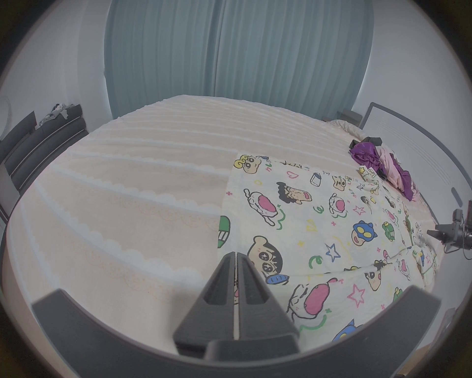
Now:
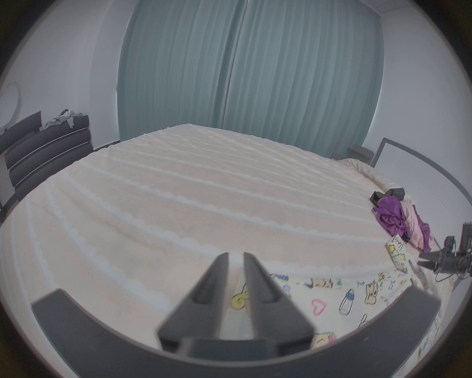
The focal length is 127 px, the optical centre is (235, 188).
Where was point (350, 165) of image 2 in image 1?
[337, 126]
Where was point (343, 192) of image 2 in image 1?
[321, 137]
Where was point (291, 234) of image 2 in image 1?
[271, 146]
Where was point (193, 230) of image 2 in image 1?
[206, 141]
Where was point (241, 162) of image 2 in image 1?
[234, 115]
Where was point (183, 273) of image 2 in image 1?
[204, 155]
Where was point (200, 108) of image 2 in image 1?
[191, 79]
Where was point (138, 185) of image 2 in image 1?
[160, 128]
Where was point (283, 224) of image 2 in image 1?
[265, 142]
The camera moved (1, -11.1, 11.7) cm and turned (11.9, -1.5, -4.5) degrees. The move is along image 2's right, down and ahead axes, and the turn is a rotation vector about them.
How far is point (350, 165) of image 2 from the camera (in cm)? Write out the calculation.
Match in image 1: (337, 126)
Lens distortion: too large to triangulate
Depth by eye ≈ 90.4 cm
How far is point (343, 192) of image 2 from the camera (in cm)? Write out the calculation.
Match in image 1: (321, 137)
Lens distortion: too large to triangulate
Depth by eye ≈ 39.8 cm
